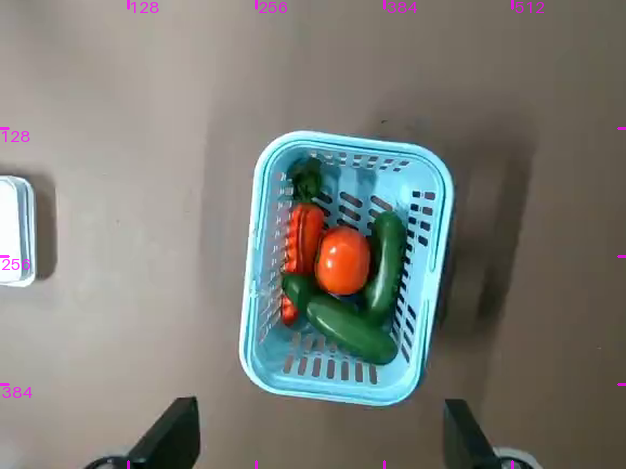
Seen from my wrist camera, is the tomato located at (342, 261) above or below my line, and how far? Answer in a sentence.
The TCP, moving up or down in the tool frame to center on the tomato located at (342, 261), needs to go 0.8 centimeters up.
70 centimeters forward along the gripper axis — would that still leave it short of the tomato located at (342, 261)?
no
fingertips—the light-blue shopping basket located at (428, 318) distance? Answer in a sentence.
The light-blue shopping basket located at (428, 318) sits 29.8 centimeters from the gripper's fingertips.
